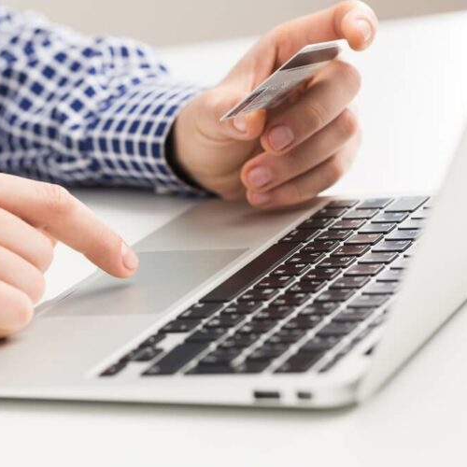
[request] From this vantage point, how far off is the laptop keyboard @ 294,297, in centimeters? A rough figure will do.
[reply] About 84 centimeters.
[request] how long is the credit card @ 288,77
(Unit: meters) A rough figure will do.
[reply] About 0.08 meters.
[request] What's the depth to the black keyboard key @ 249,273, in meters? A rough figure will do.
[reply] About 0.91 meters.
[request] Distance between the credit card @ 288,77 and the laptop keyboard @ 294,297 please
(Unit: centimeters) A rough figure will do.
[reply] About 19 centimeters.
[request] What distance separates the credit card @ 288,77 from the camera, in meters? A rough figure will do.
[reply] About 0.98 meters.
